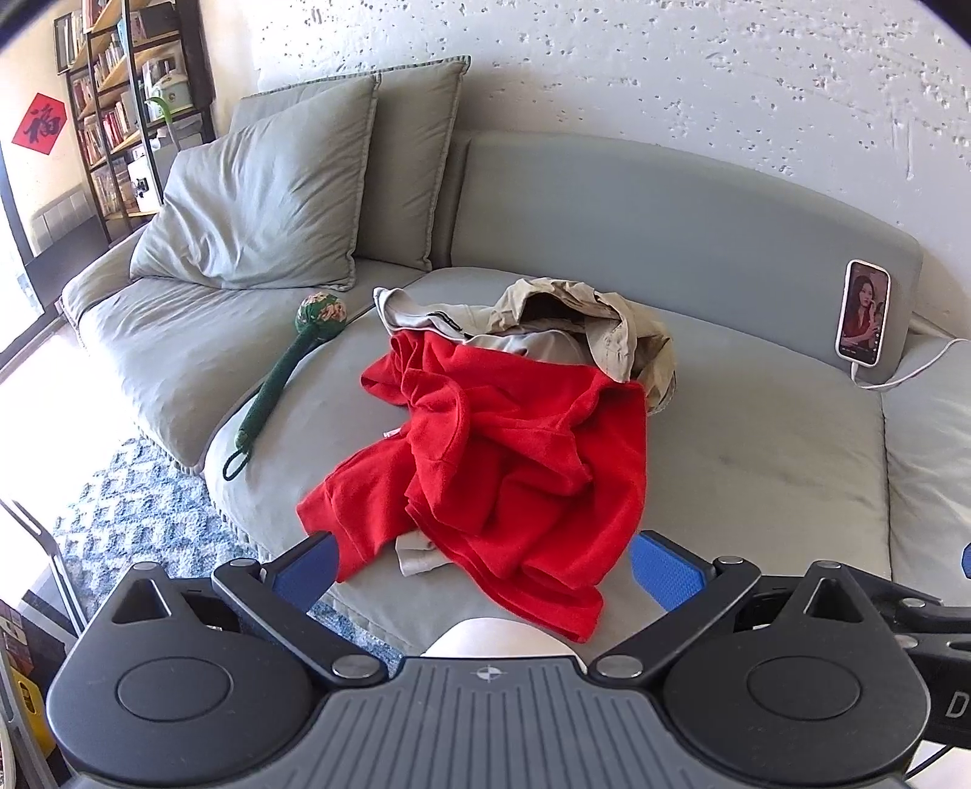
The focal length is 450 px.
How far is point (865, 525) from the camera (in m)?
0.37
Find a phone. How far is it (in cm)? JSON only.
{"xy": [861, 327], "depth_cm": 52.6}
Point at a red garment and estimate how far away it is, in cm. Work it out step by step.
Position in the image: (517, 461)
Edge pixels: (456, 563), (509, 354)
Span in the image = √((509 − 456)² + (563 − 354)²) = 216 px
Real span ≈ 17.5 cm
Depth = focal length × real span ÷ span in the image = 450 × 17.5 ÷ 216 = 36.5 cm
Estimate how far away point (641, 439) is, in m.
0.34
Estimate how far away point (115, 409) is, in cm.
73.1
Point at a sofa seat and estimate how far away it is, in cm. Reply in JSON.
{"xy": [766, 464], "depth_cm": 44.7}
